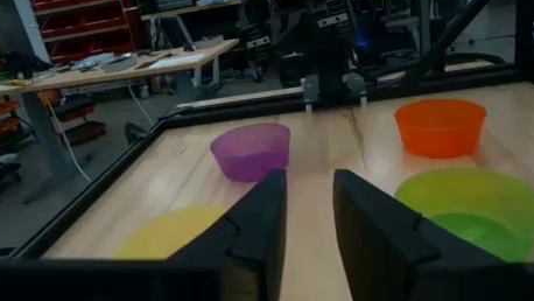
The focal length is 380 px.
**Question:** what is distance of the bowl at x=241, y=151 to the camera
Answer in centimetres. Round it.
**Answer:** approximately 58cm

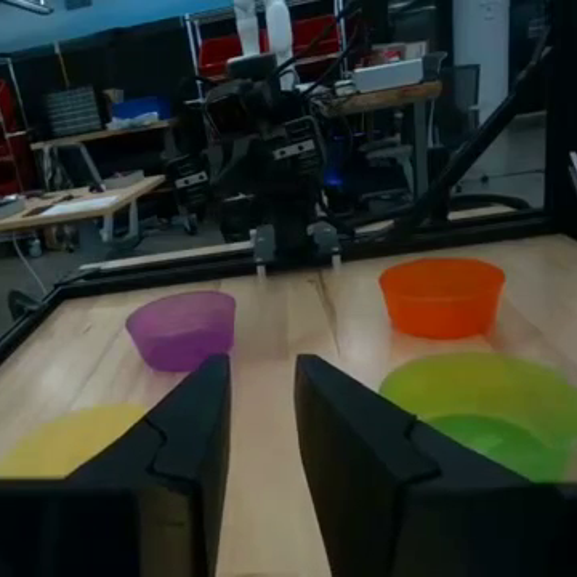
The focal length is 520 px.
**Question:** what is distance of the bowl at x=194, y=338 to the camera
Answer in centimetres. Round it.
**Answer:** approximately 52cm

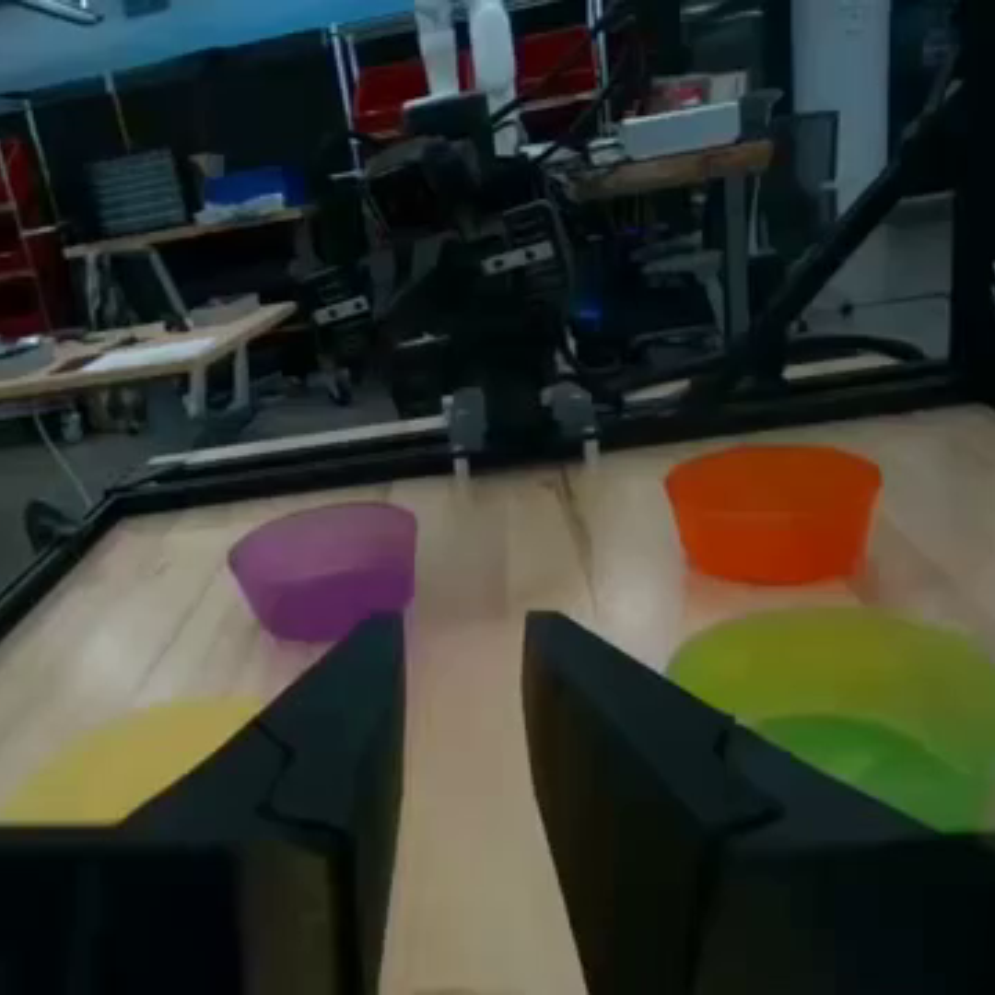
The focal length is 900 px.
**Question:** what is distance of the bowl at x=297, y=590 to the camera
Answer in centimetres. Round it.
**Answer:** approximately 52cm

